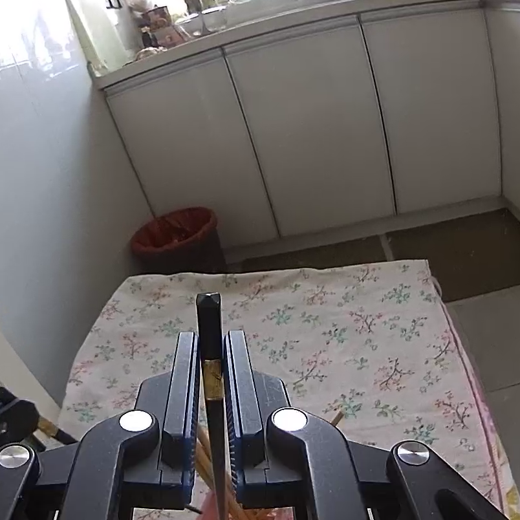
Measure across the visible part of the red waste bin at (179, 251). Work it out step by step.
Physical size ~ 26.1 cm
Opposite edges: (130, 241), (218, 239)
Size in the image = sqrt((218 - 130)**2 + (241 - 239)**2) = 88 px
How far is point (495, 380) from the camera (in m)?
0.659
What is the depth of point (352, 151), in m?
1.097
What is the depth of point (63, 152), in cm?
90.6
